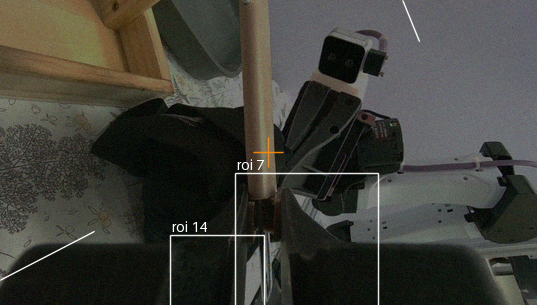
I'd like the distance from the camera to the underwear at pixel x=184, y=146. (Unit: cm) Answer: 19.0
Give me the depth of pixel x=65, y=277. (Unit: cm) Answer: 3.2
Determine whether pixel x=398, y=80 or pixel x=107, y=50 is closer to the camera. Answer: pixel x=107, y=50
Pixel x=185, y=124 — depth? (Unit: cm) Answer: 20.0
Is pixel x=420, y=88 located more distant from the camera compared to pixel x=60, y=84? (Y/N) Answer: Y.
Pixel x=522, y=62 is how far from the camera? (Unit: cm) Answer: 61.9
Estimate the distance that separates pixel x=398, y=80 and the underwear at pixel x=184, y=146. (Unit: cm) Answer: 67.9
